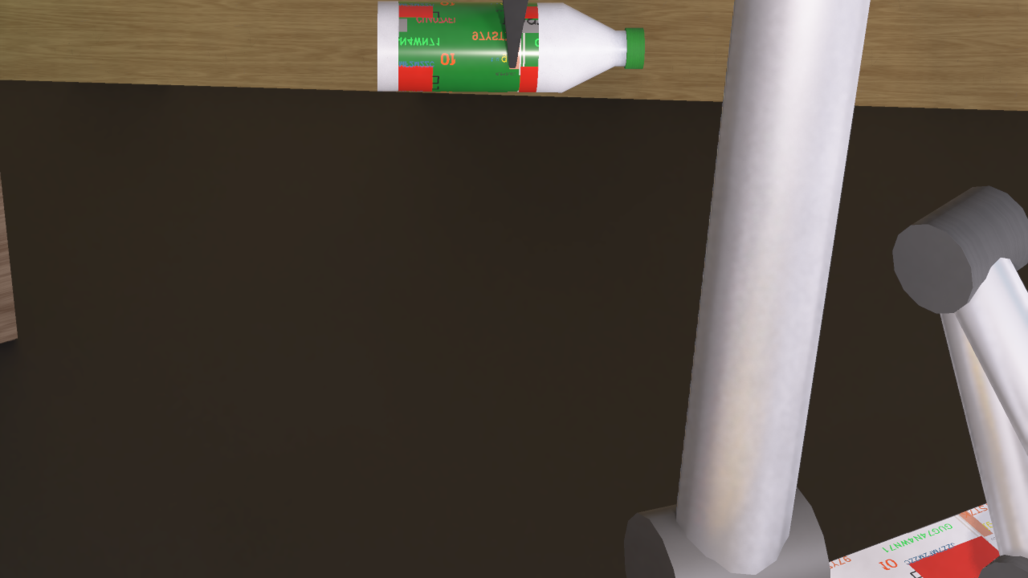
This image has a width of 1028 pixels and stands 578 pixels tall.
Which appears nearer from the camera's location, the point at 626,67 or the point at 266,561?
the point at 626,67

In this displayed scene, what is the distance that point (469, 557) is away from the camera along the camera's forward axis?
3.450m

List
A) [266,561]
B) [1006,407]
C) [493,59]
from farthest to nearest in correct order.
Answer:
[266,561] → [493,59] → [1006,407]

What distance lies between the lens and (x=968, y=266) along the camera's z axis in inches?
61.94

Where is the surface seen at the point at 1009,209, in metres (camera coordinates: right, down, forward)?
(0.308, -0.049, 1.606)

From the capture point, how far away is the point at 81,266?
4.040 metres

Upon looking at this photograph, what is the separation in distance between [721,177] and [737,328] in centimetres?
9.6

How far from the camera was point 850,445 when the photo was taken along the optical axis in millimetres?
3677

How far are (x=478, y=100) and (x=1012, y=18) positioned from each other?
929mm

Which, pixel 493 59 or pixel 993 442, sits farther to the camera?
pixel 493 59

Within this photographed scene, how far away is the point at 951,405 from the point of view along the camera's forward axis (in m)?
3.764

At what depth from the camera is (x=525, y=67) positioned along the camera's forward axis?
185.8 centimetres

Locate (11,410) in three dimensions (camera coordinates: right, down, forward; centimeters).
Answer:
(-72.2, 17.5, 371.5)

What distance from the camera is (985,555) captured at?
199.1 cm

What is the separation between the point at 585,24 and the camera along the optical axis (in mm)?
1868

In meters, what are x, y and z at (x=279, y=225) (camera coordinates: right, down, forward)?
(-0.376, -0.101, 4.152)

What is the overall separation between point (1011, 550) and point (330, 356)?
2.269m

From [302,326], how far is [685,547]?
234.2cm

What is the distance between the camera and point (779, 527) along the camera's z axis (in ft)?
5.253

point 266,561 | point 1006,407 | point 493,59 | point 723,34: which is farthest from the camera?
point 723,34

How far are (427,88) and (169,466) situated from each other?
5.997ft

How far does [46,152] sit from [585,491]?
4.182 ft

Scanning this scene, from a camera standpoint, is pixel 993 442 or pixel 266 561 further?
pixel 266 561
